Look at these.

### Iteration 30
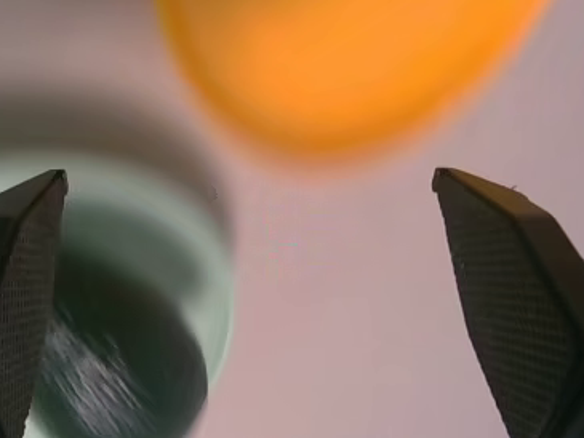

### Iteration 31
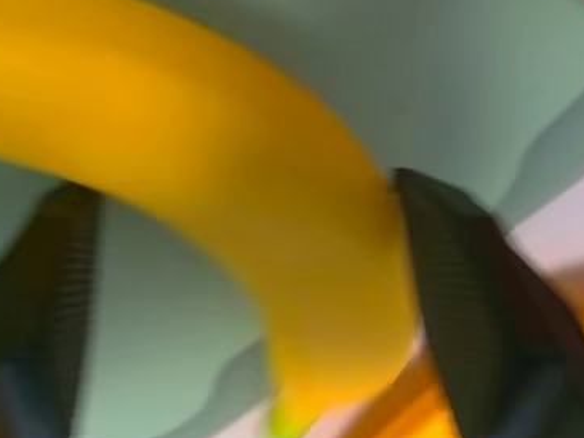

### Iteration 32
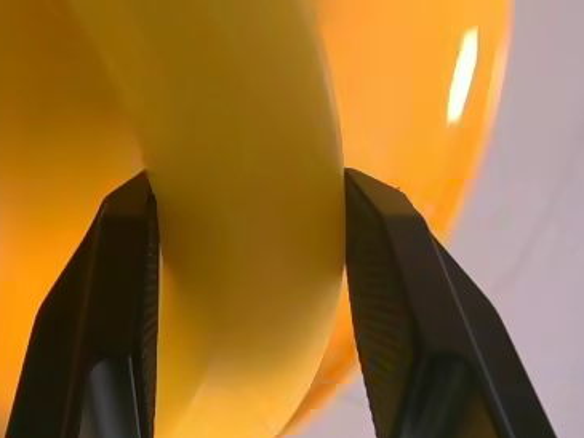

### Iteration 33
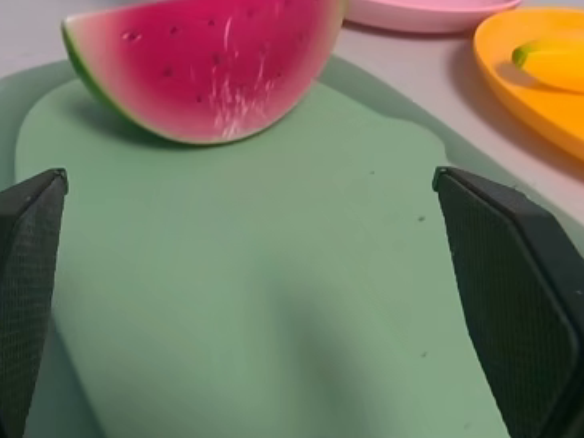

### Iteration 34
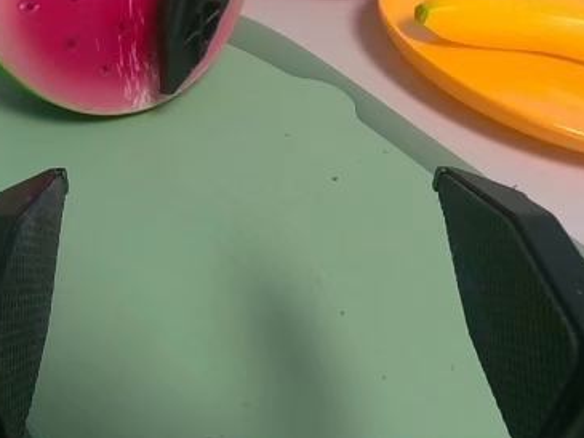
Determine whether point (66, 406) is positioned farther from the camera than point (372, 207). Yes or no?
No.

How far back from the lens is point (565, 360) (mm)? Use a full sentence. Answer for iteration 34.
The distance from the camera to point (565, 360) is 88 millimetres.

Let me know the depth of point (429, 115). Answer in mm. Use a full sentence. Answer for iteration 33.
Measured from the camera, point (429, 115) is 323 millimetres away.

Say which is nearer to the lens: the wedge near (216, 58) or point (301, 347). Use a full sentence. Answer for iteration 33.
Comparing the wedge near (216, 58) with point (301, 347), the nearer to the camera is point (301, 347).

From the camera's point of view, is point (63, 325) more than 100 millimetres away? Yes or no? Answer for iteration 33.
Yes.

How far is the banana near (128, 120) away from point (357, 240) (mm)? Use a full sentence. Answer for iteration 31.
The vector from the banana near (128, 120) to point (357, 240) has a length of 49 millimetres.

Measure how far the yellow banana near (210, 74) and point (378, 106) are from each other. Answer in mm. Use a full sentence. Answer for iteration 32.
From the yellow banana near (210, 74) to point (378, 106) it is 99 millimetres.

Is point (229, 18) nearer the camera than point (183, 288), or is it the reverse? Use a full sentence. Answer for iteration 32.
Between point (183, 288) and point (229, 18), the nearer to the camera turns out to be point (229, 18).

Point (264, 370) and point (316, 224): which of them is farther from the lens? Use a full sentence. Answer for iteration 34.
Of point (264, 370) and point (316, 224), the one sitting further away is point (316, 224).

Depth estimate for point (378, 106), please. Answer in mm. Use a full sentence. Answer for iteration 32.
From the lens, point (378, 106) is about 185 millimetres away.

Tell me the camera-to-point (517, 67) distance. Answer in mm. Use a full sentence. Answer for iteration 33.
Point (517, 67) has a depth from the camera of 357 millimetres.

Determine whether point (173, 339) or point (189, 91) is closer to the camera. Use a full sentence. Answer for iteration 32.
Of point (173, 339) and point (189, 91), the shallower in depth is point (189, 91).

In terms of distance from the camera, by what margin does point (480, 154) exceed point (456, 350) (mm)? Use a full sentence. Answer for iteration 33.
Depth-wise, point (480, 154) exceeds point (456, 350) by 93 millimetres.

